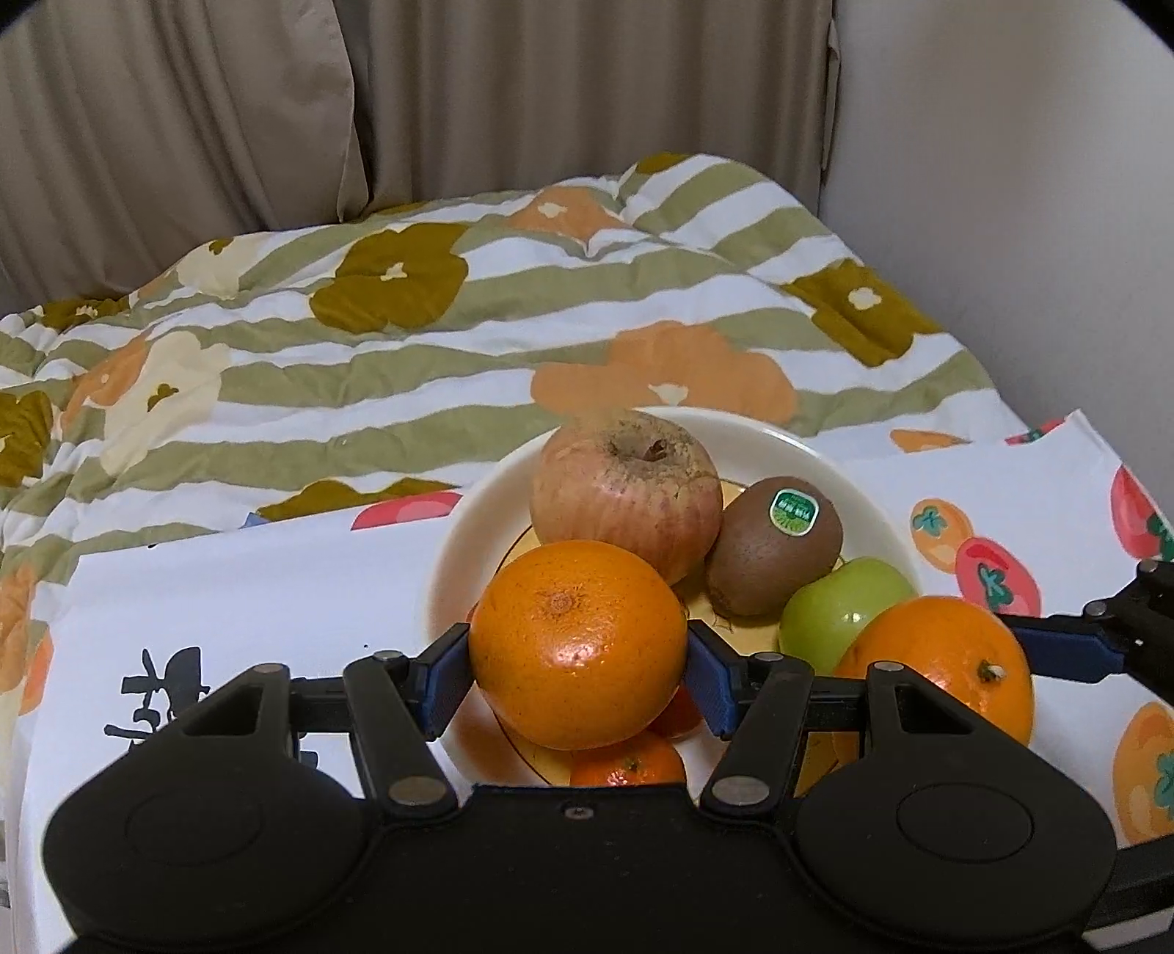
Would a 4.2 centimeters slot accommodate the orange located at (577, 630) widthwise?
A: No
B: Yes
A: No
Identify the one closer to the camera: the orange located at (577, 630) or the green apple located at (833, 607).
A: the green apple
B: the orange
B: the orange
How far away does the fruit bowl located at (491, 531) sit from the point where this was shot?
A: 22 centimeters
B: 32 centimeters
A: 22 centimeters
